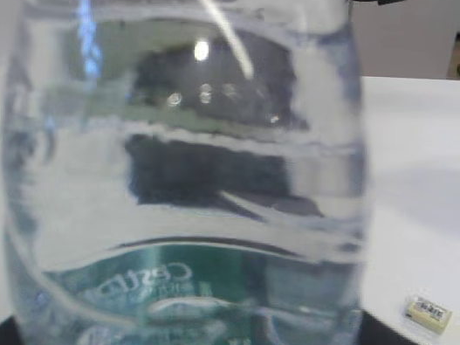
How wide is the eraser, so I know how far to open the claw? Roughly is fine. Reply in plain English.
2 cm or so.
